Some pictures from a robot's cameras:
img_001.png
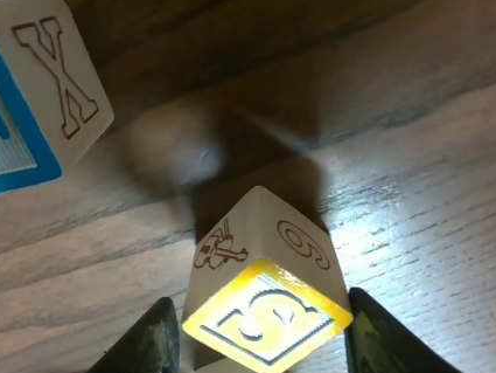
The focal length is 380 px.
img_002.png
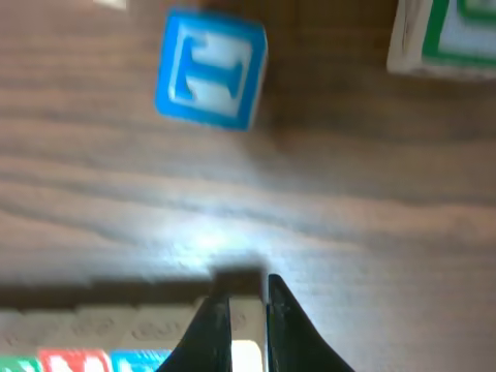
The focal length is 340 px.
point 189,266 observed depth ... 15 cm.
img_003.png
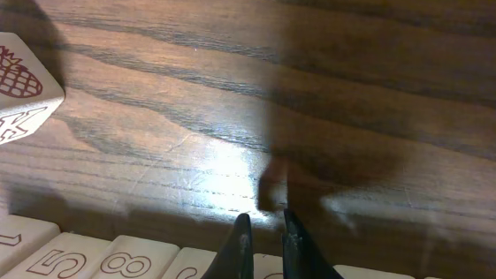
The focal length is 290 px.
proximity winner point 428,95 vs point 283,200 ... Point 428,95.
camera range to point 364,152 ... 9 cm.
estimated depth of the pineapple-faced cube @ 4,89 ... 9 cm.
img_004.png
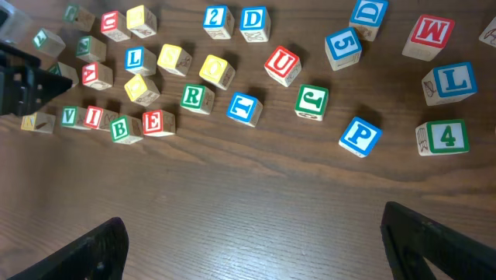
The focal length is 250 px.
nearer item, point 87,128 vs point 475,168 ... Point 475,168.
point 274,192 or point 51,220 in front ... Point 274,192.
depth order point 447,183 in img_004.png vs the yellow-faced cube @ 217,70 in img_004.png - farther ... The yellow-faced cube @ 217,70 in img_004.png.
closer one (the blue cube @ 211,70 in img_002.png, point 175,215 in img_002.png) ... The blue cube @ 211,70 in img_002.png.
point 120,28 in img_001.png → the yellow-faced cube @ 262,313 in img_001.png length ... 7 cm.
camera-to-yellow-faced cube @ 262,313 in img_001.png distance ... 9 cm.
